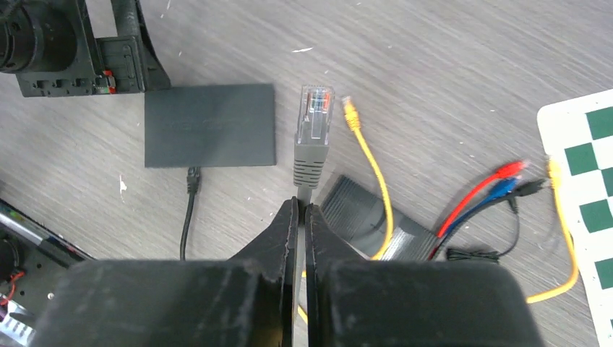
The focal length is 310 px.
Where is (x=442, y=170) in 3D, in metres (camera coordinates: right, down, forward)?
(0.171, -0.005, 0.398)

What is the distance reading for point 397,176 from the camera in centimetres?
39.9

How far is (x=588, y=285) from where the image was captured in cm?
39.1

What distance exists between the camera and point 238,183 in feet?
1.318

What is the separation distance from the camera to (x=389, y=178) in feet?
1.308

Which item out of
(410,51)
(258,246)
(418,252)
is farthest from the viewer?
(410,51)

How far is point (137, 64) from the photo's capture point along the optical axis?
285mm

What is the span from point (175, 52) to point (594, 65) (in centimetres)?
53.9

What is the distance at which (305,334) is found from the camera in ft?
1.304

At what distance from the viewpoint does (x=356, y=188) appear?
0.373m

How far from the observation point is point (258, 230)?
40.1cm

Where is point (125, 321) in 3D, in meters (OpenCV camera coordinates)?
(-0.018, 0.014, 0.030)

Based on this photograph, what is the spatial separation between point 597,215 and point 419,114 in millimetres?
258

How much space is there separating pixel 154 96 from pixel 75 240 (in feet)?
0.710

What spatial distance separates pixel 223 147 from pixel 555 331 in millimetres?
477

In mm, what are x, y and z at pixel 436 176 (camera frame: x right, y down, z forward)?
(163, 3, 398)

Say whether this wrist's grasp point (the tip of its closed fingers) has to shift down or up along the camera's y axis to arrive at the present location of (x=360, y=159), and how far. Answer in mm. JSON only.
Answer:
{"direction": "up", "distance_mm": 36}

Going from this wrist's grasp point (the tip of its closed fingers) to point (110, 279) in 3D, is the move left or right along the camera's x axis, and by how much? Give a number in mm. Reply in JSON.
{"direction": "left", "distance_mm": 18}

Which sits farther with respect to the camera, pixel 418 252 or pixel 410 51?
pixel 410 51

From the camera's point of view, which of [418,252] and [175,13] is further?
[175,13]

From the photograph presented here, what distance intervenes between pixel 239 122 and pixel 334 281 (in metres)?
0.361

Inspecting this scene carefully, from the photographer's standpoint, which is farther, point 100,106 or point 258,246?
point 100,106

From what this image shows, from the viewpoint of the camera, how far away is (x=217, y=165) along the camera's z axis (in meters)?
0.378

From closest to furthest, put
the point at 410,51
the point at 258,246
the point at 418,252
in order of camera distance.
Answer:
the point at 258,246 → the point at 418,252 → the point at 410,51

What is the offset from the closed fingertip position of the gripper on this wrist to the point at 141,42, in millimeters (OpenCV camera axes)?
(-152, -140, 138)

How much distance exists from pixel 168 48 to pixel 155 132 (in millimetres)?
117

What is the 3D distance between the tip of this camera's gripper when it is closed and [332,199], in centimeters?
22.6
